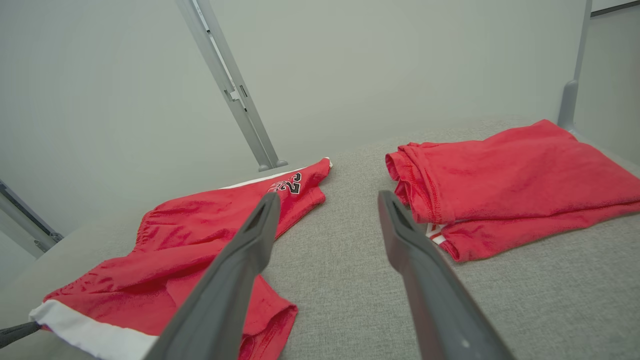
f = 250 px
Operator: Of the spot at column 56, row 339 and the spot at column 239, row 121, which one is farther from the camera?
Robot: spot at column 239, row 121
Operator: What margin of depth does the spot at column 64, row 327 have over the spot at column 275, row 346 in millimetres? Just the number.
Robot: 43
Operator: Depth of the spot at column 585, row 309 from the viewer in millimetres? Just the number.
Robot: 161
Operator: Work out how far the spot at column 343, row 294 is from the camera's viewpoint. (Unit: millimetres) Just the number.
Robot: 224
Operator: How far does the spot at column 428, row 178 lie from the point of view of this shot in millimetres? Just the number.
Robot: 256
